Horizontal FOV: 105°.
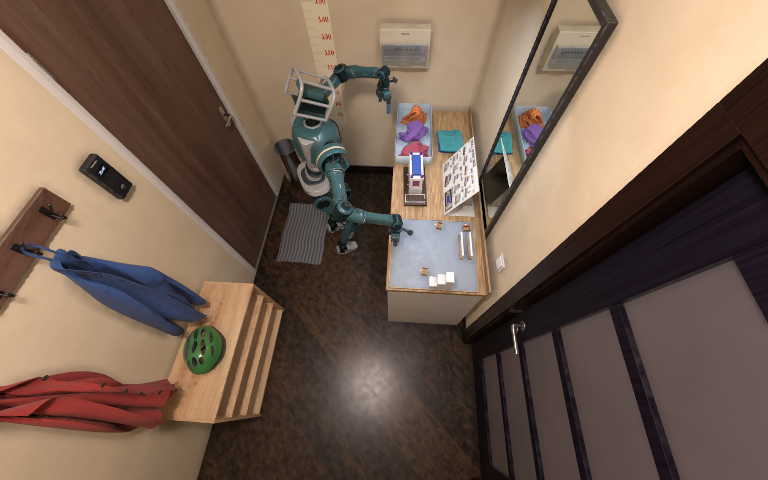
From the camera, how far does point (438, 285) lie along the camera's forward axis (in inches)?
62.56

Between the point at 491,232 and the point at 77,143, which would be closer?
the point at 77,143

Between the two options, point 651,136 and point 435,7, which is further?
point 435,7

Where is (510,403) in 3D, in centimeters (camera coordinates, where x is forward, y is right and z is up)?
(150.4, 64.7, -83.7)

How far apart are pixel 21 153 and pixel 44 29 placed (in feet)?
1.449

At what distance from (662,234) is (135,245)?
1.917 metres

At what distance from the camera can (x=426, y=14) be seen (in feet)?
5.819

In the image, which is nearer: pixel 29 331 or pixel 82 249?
pixel 29 331

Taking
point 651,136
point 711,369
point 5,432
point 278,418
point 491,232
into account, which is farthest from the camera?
point 278,418

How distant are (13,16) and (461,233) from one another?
1.929 meters

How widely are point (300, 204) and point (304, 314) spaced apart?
1.087 metres

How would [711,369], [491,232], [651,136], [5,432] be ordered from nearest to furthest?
[711,369] < [651,136] < [5,432] < [491,232]

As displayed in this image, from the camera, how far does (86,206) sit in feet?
3.752

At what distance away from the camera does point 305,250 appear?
2638 millimetres

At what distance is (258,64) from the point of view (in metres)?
2.116

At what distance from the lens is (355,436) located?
6.494 ft

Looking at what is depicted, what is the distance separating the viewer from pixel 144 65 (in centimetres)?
138.6

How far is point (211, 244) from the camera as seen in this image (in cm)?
192.3

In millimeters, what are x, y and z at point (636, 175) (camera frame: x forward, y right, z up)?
(681, 585, 149)

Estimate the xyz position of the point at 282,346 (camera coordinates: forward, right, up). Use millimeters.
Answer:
(2261, -781, -819)

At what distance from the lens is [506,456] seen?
4.995 feet

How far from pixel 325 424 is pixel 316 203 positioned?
1505 millimetres

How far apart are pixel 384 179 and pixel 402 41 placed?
1328 millimetres
